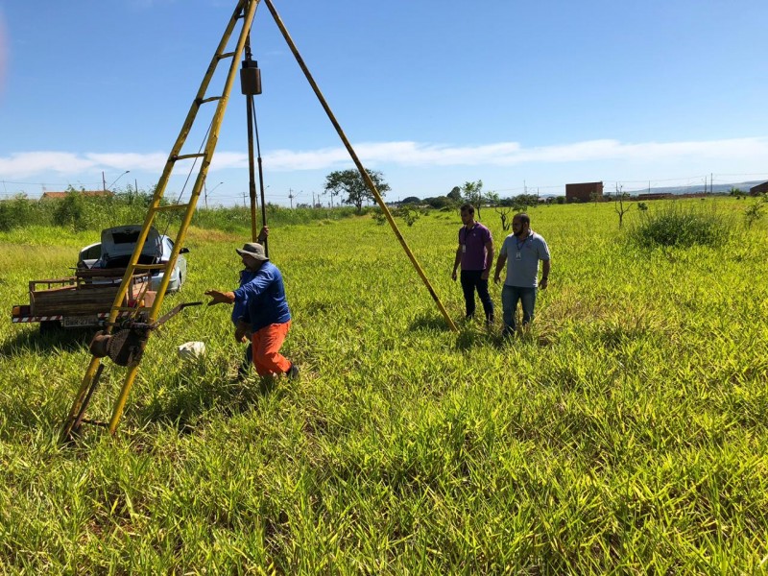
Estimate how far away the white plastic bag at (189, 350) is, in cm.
473.2
